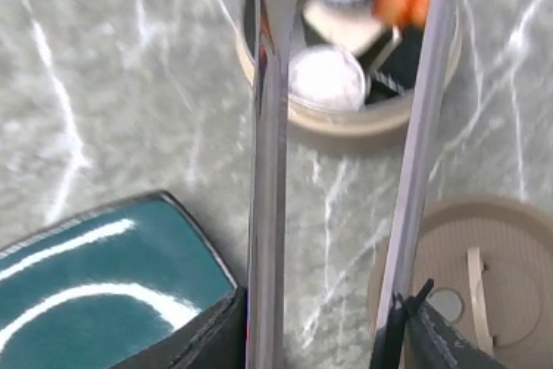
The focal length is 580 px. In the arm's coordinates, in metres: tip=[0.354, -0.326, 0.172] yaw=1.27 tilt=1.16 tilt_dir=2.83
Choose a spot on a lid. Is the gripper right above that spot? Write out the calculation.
Lid: at (514, 280)
Spot straight below the gripper: (330, 355)
Offset right in the image ≈ 0.092 m
Offset up in the image ≈ 0.037 m
Image right, in the arm's axes = (cos(yaw), sin(yaw)) = (cos(1.27), sin(1.27)) = (0.296, 0.955)
Image up, in the arm's axes = (-sin(yaw), cos(yaw)) = (-0.955, 0.296)
Move = offset right × image right + offset up × image up = 0.092 × (0.296, 0.955) + 0.037 × (-0.955, 0.296) = (-0.008, 0.099) m
New position = tip + move = (0.354, -0.326) + (-0.008, 0.099) = (0.346, -0.227) m
Length of the move = √((-0.008)² + 0.099²) = 0.099 m
Lined up (within 0.02 m)? 0.099 ≥ 0.02, so no
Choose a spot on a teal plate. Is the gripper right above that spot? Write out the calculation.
Teal plate: at (105, 282)
Spot straight below the gripper: (330, 355)
Offset right in the image ≈ -0.114 m
Offset up in the image ≈ 0.032 m
Image right, in the arm's axes = (cos(yaw), sin(yaw)) = (cos(1.27), sin(1.27)) = (0.296, 0.955)
Image up, in the arm's axes = (-sin(yaw), cos(yaw)) = (-0.955, 0.296)
Move = offset right × image right + offset up × image up = -0.114 × (0.296, 0.955) + 0.032 × (-0.955, 0.296) = (-0.064, -0.099) m
New position = tip + move = (0.354, -0.326) + (-0.064, -0.099) = (0.290, -0.425) m
Length of the move = √((-0.064)² + (-0.099)²) = 0.118 m
Lined up (within 0.02 m)? 0.118 ≥ 0.02, so no
